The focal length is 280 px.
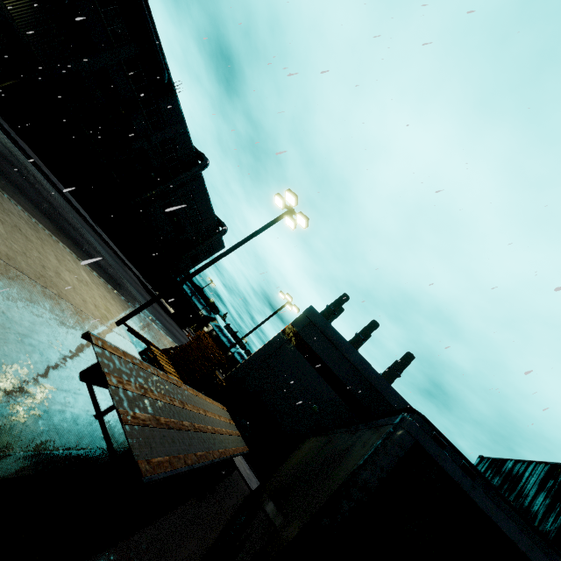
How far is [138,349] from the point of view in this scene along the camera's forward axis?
12312 millimetres

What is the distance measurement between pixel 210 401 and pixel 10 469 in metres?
7.09

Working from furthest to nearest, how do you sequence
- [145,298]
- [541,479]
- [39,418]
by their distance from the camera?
[145,298] > [541,479] > [39,418]

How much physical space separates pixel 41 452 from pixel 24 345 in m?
2.27

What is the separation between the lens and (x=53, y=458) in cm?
402

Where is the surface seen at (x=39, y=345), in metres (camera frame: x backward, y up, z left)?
(-5.63, -1.31, 4.85)

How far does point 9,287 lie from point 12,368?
258 centimetres

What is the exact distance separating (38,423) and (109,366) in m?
1.59

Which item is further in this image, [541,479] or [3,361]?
[541,479]

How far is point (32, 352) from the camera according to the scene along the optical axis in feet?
17.4

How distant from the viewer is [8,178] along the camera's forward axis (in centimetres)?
1309

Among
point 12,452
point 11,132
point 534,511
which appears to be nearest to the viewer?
point 12,452

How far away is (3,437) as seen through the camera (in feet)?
11.6

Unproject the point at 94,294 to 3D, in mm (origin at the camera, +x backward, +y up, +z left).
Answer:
(-11898, -576, 7901)

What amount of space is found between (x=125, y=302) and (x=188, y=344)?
5.82m

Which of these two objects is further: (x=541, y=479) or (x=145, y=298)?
(x=145, y=298)

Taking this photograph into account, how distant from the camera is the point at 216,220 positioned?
47906 mm

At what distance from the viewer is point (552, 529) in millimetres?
6090

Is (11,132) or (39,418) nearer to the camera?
(39,418)

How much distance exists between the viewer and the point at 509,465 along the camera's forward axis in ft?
28.8

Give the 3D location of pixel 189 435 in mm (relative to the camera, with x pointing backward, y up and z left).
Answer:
(-5562, -3068, 1799)

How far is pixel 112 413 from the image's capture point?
649 cm

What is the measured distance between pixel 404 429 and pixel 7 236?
1049 centimetres
